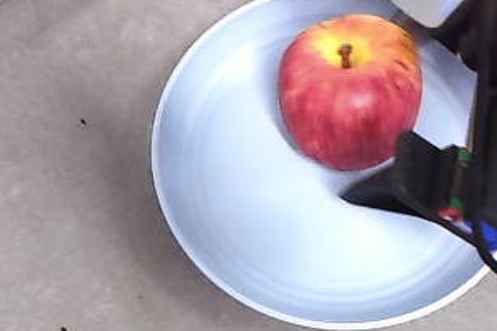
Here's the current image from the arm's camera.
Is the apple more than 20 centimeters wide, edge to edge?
no
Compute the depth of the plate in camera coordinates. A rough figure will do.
40 centimeters
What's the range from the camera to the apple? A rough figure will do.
37 centimeters
